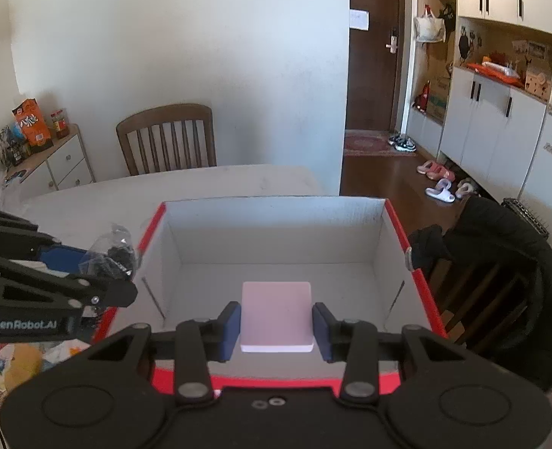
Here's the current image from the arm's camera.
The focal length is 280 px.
farther from camera (pixel (343, 248) vs pixel (461, 387)): Pixel (343, 248).
far object pixel (495, 214) vs pixel (360, 148): Pixel (360, 148).
pixel (150, 169) depth value: 127.8 cm.
nearer of pixel (41, 300) and pixel (467, 134): Pixel (41, 300).
straight-line distance pixel (461, 387) to pixel (150, 169): 143.2 cm.
